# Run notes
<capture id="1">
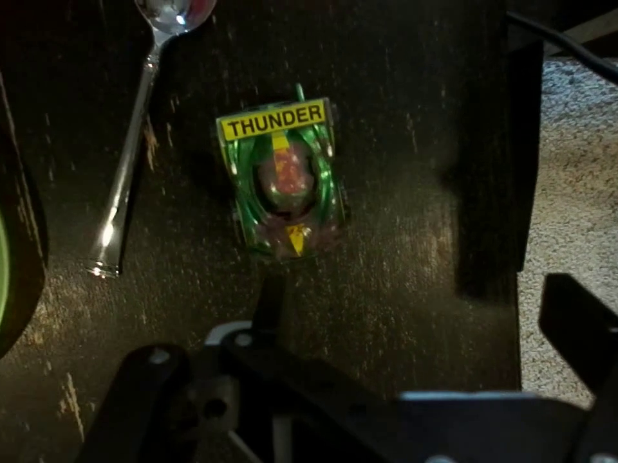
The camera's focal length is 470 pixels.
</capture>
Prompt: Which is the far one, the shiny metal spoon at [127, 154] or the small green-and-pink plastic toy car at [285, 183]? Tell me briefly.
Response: My answer is the shiny metal spoon.

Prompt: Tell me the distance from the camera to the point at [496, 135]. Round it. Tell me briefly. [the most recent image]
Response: It's roughly 11 inches from the lens.

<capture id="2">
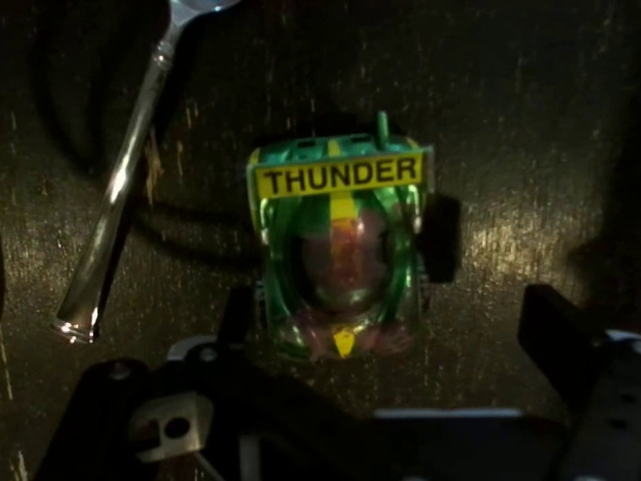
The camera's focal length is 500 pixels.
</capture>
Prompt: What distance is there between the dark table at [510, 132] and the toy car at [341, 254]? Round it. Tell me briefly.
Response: 3 inches or so.

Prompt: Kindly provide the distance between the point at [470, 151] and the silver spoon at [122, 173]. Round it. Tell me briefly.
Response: roughly 5 inches

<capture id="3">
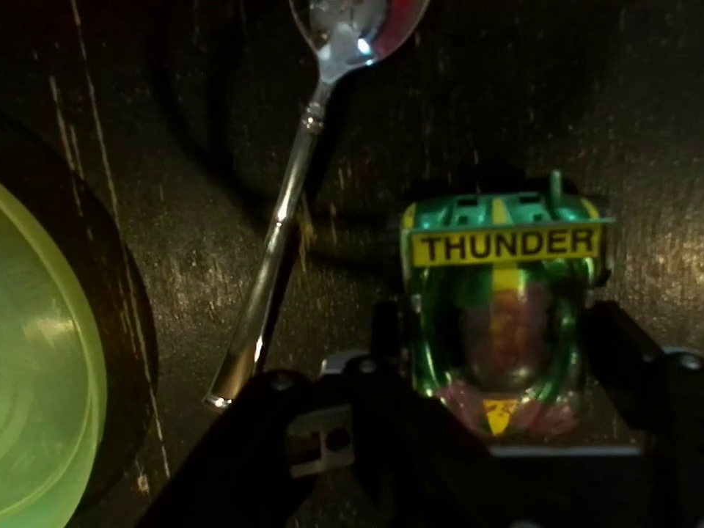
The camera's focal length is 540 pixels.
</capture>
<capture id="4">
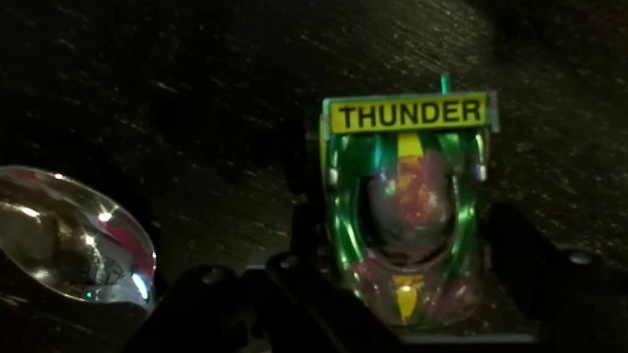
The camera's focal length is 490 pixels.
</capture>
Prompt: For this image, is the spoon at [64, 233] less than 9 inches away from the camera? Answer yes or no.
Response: Yes

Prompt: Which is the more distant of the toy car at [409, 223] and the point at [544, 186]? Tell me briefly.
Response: Looks like the point at [544, 186].

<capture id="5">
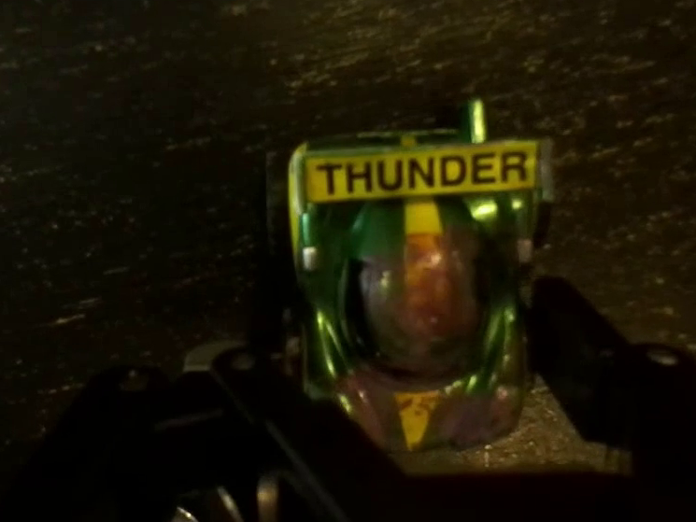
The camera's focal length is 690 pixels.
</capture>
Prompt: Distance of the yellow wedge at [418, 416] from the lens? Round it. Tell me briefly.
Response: I'd estimate 6 inches.

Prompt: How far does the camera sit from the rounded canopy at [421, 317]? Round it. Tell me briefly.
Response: The rounded canopy at [421, 317] sits about 6 inches away.

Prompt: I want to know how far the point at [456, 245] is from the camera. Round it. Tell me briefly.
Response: 6 inches from the camera.

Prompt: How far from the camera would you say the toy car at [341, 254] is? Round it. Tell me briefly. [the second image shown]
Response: 6 inches.

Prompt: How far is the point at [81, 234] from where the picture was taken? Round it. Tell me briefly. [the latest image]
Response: Around 7 inches.

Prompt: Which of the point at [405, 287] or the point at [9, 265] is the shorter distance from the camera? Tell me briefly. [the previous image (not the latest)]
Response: The point at [405, 287] is nearer.

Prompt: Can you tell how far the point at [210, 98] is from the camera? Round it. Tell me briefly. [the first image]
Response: Roughly 10 inches from the viewpoint.

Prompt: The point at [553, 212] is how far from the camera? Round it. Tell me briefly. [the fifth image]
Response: Looks like 7 inches.

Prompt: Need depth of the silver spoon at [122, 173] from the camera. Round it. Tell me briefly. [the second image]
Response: It's 7 inches away.

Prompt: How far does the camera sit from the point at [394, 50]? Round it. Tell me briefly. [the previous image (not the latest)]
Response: 7 inches from the camera.

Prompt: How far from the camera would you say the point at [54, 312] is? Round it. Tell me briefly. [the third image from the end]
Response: It's about 8 inches away.

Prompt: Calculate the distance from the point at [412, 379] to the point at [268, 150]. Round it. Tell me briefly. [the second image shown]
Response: ~4 inches

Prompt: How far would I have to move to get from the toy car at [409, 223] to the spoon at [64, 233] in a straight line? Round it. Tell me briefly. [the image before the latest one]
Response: Around 5 inches.

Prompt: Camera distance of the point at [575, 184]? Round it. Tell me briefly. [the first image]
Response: I'd estimate 27 inches.

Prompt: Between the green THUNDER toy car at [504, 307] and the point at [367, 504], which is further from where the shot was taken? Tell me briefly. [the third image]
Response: The point at [367, 504] is more distant.

